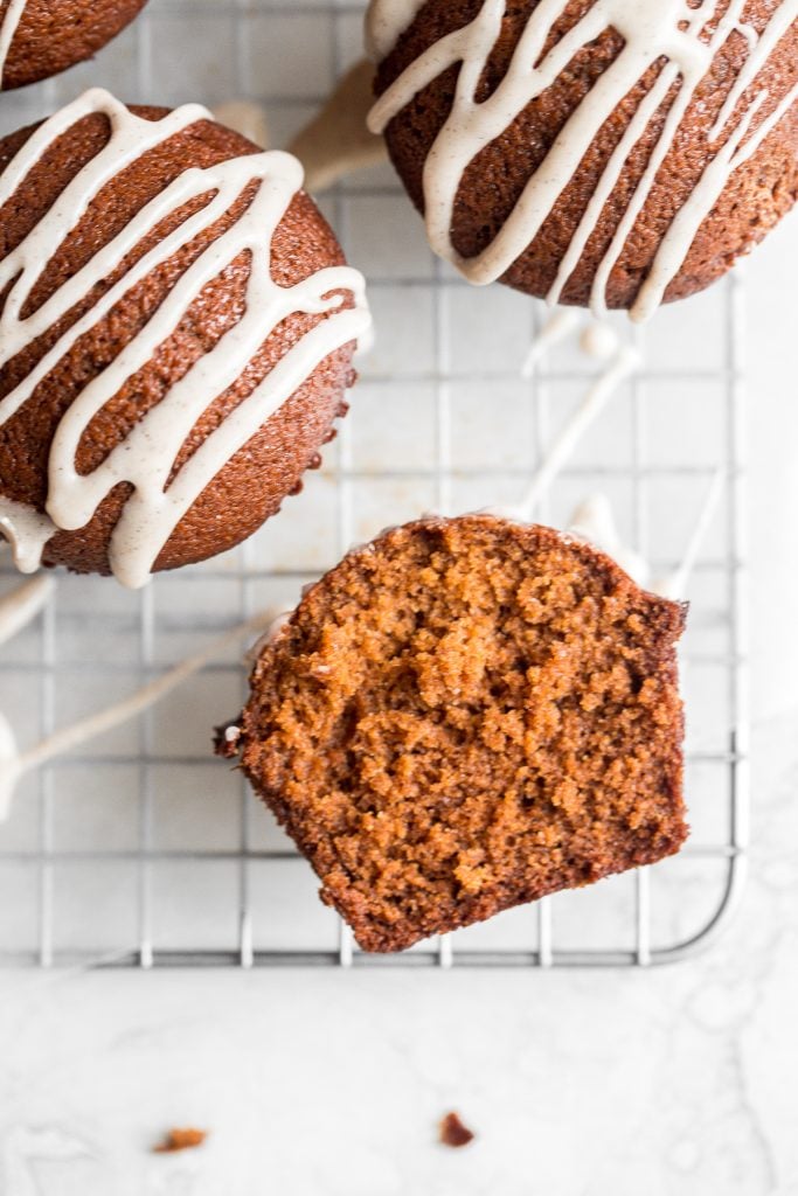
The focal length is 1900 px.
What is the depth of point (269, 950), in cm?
32.4
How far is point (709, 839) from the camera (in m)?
0.326
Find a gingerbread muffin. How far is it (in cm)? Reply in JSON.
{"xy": [469, 724], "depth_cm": 28.5}
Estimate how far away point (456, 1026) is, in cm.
32.7
